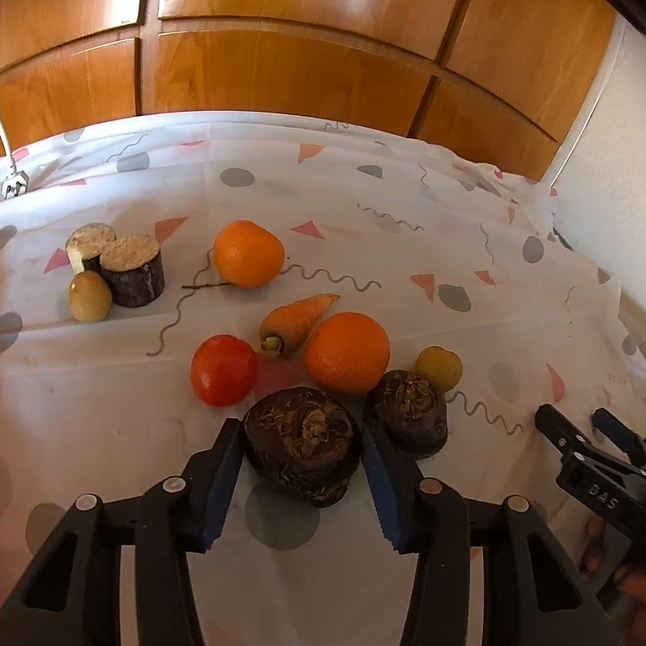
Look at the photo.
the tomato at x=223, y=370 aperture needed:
28 mm
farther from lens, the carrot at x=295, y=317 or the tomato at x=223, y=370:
the carrot
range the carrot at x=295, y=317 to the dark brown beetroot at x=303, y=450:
68 mm
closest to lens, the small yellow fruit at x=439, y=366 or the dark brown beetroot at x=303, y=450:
the dark brown beetroot
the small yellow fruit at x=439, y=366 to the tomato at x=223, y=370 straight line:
103 mm
